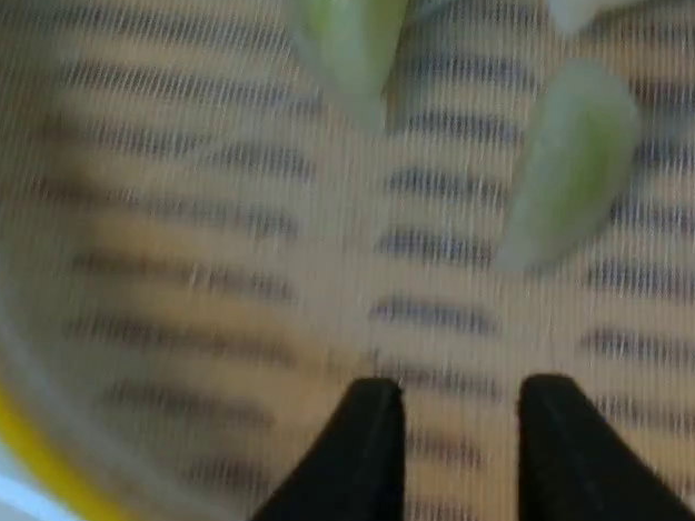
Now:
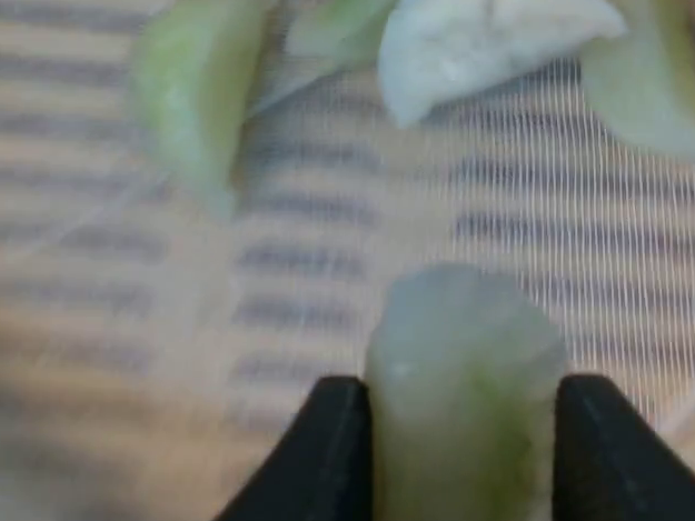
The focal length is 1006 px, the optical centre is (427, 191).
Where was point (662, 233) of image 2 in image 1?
out of view
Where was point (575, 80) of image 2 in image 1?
out of view
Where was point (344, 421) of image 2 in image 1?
on the gripper
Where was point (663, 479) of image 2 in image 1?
on the gripper
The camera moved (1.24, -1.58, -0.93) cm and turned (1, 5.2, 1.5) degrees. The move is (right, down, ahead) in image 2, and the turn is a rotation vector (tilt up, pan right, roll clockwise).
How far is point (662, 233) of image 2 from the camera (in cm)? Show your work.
Match in image 1: out of view, so can't triangulate
Estimated depth ~ 24.8 cm
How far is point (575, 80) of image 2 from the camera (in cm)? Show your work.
Match in image 1: out of view, so can't triangulate
Estimated depth ~ 25.0 cm
